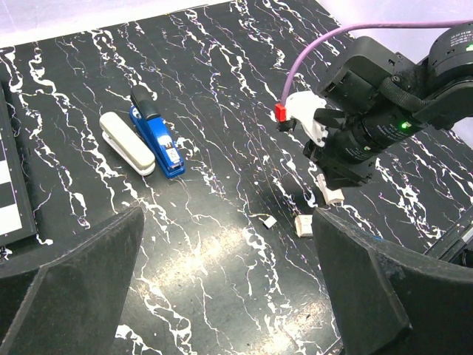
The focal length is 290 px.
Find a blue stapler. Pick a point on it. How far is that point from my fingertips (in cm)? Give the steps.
Where the fingertips would meet: pixel (227, 215), depth ≈ 14.9 cm
Blue stapler: pixel (145, 115), depth ≈ 44.8 cm
Ahead = object depth - fingertip depth = 44.8 - 14.9 = 29.9 cm
Right of the fingertips ≈ -13.1 cm
Down from the fingertips ≈ -11.9 cm
Distance = √(ahead² + right² + down²) = √(29.9² + (-13.1)² + (-11.9)²) = 34.7 cm
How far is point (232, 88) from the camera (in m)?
0.58
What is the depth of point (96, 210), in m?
0.42
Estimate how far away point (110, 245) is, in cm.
11.0
